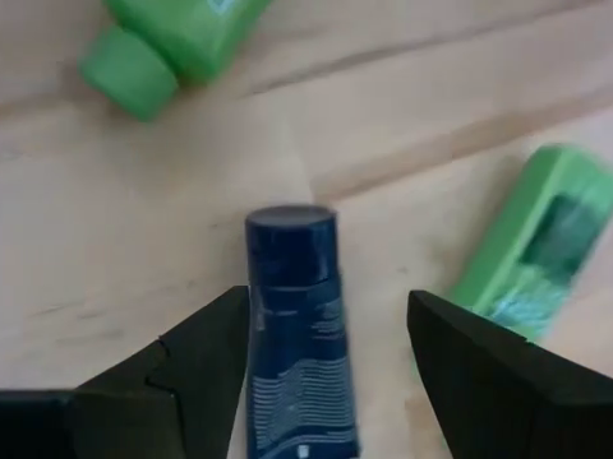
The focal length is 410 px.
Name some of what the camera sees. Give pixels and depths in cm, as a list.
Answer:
- flat black tube (291, 334): 12.9 cm

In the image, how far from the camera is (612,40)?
0.178 metres

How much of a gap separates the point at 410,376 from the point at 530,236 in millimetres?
72

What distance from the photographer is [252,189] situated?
0.460 feet

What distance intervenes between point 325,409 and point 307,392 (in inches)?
0.44

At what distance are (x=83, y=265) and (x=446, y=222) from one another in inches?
5.19

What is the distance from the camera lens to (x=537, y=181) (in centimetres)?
15.6

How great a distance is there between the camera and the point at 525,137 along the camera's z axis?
0.563 feet

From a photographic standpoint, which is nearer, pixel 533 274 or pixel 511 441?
pixel 511 441

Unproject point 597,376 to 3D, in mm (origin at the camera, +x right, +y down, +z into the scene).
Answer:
(44, 23, 64)

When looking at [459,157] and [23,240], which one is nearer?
[23,240]

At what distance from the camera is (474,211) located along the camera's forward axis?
0.169 metres

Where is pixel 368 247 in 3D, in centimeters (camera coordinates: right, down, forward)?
(2.3, 0.7, 15.7)

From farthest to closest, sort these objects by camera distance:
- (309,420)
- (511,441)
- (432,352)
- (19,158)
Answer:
(309,420)
(19,158)
(432,352)
(511,441)

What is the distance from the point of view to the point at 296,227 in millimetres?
121

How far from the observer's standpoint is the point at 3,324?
12.2 centimetres

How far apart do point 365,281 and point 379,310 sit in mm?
14

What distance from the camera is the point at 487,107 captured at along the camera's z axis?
16.4 centimetres
